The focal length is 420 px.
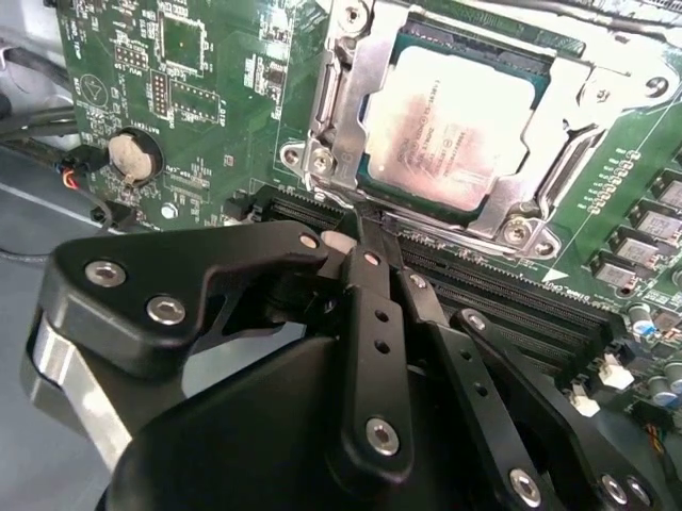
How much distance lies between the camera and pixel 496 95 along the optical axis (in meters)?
0.115

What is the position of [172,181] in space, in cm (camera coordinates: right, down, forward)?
(-7.1, -3.1, 17.8)

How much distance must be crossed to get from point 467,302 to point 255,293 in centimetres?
9.2

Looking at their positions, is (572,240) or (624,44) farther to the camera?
(572,240)

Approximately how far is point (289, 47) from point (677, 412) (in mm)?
203

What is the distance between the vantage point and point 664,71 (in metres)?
0.106

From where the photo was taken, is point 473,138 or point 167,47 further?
point 167,47

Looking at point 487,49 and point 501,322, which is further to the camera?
point 501,322

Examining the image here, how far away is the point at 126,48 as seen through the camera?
149mm

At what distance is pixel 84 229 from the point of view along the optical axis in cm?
19.4

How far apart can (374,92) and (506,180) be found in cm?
4.8

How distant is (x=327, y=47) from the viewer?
0.405 ft

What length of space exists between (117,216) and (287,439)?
16.5cm

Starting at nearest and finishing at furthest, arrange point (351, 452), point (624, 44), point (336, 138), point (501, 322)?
point (351, 452) → point (624, 44) → point (336, 138) → point (501, 322)

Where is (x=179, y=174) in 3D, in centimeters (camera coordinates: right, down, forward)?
(-6.6, -3.3, 17.5)

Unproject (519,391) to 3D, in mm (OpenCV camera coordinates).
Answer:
(43, 33, 100)

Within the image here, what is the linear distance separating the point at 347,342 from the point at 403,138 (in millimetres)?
73

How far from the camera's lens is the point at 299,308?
0.111 metres

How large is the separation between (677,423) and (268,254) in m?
0.186

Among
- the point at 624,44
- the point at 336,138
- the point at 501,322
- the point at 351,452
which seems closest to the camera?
the point at 351,452

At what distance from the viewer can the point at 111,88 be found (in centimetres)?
16.1

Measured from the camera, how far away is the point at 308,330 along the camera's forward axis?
0.110 metres

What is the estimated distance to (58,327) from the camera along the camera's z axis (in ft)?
0.219
